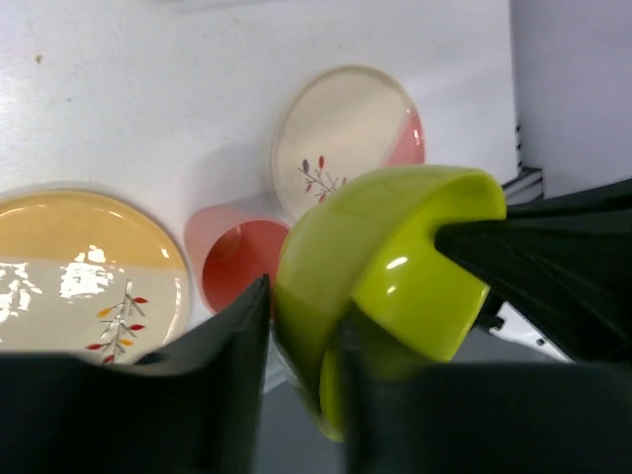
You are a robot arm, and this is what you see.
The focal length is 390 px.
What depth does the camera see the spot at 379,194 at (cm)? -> Roughly 12.7 cm.
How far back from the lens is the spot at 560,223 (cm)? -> Roughly 14.0 cm.
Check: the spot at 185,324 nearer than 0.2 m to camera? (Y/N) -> N.
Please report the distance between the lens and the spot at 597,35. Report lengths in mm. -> Roughly 487 mm.
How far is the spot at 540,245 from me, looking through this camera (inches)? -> Roughly 5.8 in.
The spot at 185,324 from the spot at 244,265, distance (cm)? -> Roughly 9.7 cm.
